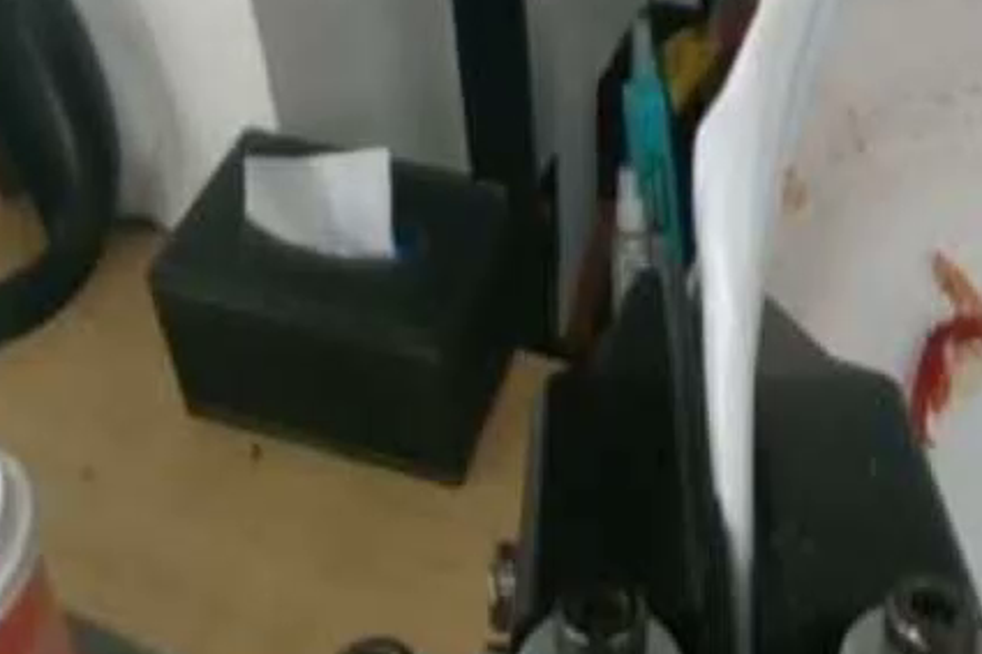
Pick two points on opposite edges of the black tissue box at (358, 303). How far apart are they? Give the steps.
Real size ≈ 22.2 cm
Opposite edges: (163, 251), (511, 344)
Size in pixels = sqrt((511 - 163)^2 + (344 - 251)^2) = 360 px
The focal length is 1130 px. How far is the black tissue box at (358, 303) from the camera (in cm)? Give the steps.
Depth = focal length * real size / size in pixels = 1130 * 22.2 / 360 = 69.7 cm
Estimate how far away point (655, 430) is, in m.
0.114
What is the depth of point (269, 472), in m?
0.724
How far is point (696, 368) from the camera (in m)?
0.123
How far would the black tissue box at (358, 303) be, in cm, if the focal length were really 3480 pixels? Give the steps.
Depth = focal length * real size / size in pixels = 3480 * 22.2 / 360 = 214.6 cm
